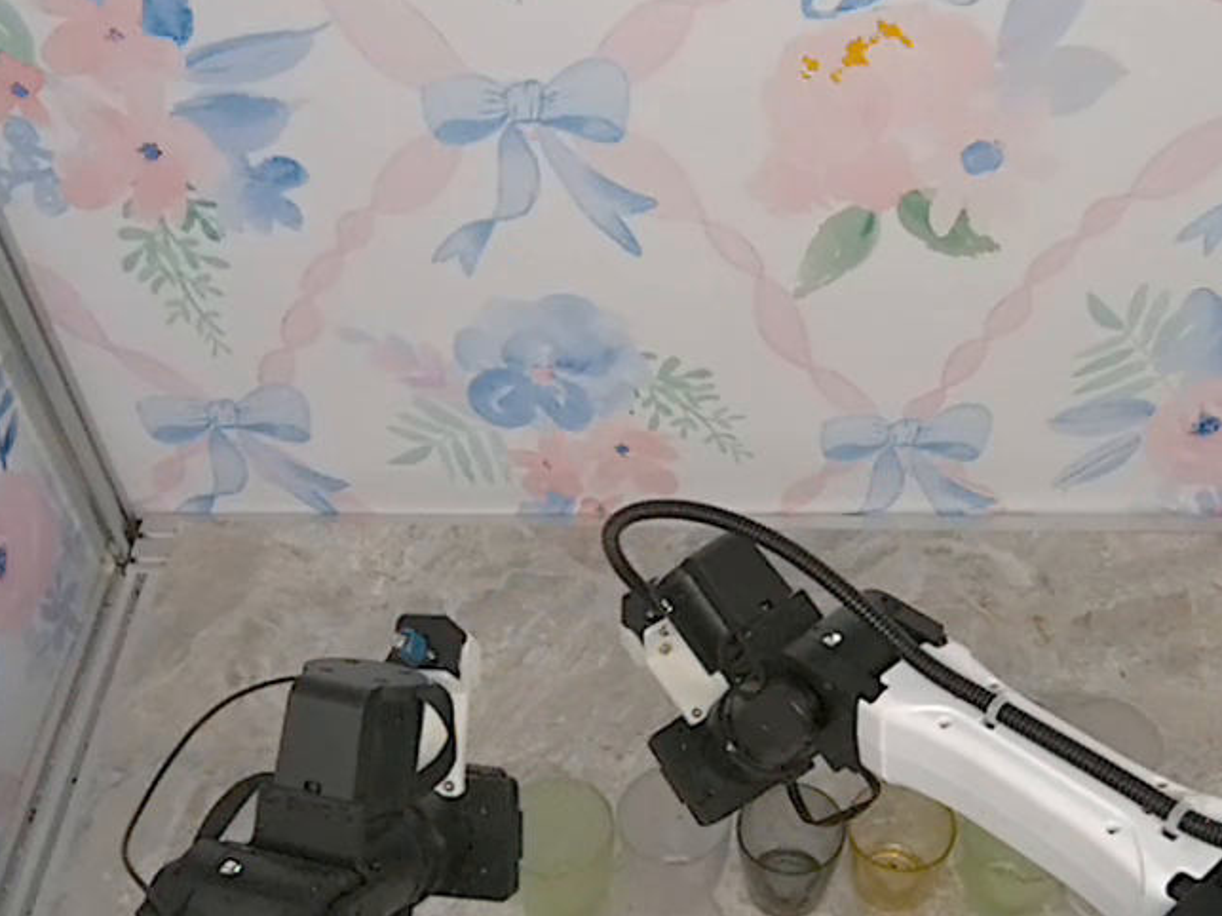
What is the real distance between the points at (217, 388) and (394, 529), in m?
0.18
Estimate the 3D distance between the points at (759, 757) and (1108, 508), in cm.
61.4
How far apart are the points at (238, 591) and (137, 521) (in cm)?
14.8
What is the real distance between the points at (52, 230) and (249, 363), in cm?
17.1
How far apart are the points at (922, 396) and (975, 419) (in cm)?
5.2
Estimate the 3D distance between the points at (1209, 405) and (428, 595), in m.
0.68
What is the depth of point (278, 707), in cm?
112.2
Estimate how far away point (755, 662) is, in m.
0.75
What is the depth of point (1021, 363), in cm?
116.5
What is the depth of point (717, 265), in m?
1.09
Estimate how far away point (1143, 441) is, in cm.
123.3
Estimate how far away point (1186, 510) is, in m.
1.29
